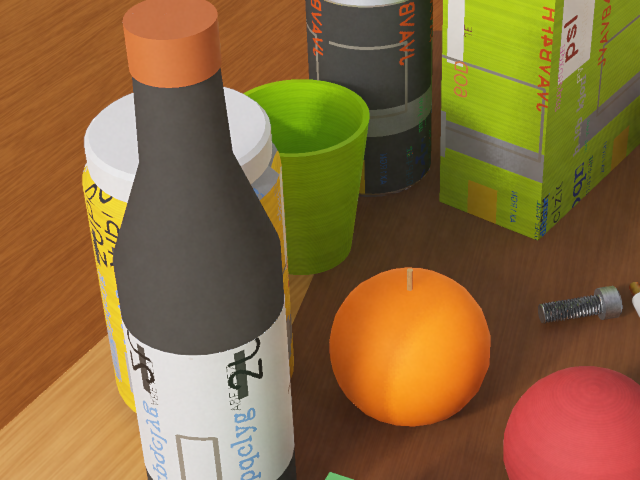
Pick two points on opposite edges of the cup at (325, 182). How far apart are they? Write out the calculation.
Actual size ~ 9.3 cm
Edge pixels: (300, 79), (344, 257)
Size in the image = sqrt((344 - 300)**2 + (257 - 79)**2) = 183 px
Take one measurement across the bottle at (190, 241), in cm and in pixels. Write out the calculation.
Actual size ~ 5.7 cm
Edge pixels: (115, 247), (277, 235)
Size in the image = sqrt((277 - 115)**2 + (247 - 235)**2) = 162 px
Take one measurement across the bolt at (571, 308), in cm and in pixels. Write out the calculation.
Actual size ~ 4.0 cm
Edge pixels: (538, 314), (621, 300)
Size in the image = sqrt((621 - 538)**2 + (314 - 300)**2) = 84 px
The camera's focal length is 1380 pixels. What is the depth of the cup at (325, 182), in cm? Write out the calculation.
Depth = focal length * actual size / size in the image = 1380 * 9.3 / 183 = 70.1 cm
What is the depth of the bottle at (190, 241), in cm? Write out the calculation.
Depth = focal length * actual size / size in the image = 1380 * 5.7 / 162 = 48.6 cm
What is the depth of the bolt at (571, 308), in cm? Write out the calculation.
Depth = focal length * actual size / size in the image = 1380 * 4.0 / 84 = 65.7 cm
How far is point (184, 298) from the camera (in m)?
0.468
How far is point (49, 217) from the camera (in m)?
1.027
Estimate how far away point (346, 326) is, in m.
0.587
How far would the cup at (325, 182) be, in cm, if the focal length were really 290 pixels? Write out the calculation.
Depth = focal length * actual size / size in the image = 290 * 9.3 / 183 = 14.7 cm
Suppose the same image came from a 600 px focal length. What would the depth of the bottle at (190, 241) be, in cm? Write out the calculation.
Depth = focal length * actual size / size in the image = 600 * 5.7 / 162 = 21.1 cm
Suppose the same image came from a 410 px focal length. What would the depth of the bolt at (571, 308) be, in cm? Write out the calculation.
Depth = focal length * actual size / size in the image = 410 * 4.0 / 84 = 19.5 cm
